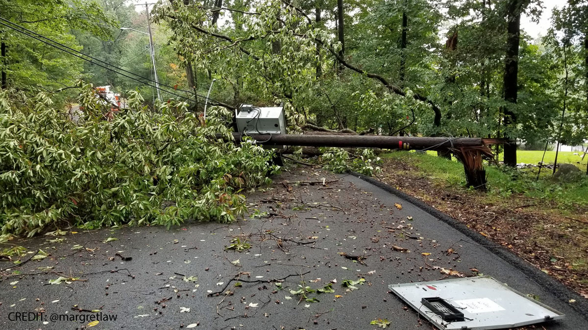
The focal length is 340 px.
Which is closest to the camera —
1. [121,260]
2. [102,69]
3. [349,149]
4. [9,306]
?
[9,306]

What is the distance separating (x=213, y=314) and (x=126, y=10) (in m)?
49.1

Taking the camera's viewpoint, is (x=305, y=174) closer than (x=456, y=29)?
Yes

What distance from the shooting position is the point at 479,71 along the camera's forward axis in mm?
8750

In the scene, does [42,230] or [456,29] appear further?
[456,29]

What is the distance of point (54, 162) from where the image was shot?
3863 millimetres

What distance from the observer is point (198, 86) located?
18062 millimetres

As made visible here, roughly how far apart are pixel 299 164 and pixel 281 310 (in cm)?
683

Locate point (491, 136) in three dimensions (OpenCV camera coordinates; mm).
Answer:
(6001, -863, 10398)

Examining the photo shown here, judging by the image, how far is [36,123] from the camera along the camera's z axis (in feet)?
13.8

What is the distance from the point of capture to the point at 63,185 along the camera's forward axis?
159 inches

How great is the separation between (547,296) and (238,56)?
7.52 m

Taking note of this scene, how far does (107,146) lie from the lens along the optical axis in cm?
448

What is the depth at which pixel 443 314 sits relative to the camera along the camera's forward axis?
7.36ft

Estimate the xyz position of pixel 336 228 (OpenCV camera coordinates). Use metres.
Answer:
(0.53, 0.80, 4.30)

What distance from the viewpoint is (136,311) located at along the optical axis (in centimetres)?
237

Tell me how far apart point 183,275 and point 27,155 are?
8.07ft

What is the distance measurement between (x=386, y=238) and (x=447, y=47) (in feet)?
26.8

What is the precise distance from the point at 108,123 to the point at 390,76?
33.8ft

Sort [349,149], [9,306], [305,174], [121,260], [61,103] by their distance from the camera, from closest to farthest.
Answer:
1. [9,306]
2. [121,260]
3. [61,103]
4. [305,174]
5. [349,149]

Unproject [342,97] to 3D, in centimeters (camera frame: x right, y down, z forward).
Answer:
(160, -222, 1127)

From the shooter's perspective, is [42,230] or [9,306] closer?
[9,306]

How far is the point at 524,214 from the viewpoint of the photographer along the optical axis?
4773 millimetres
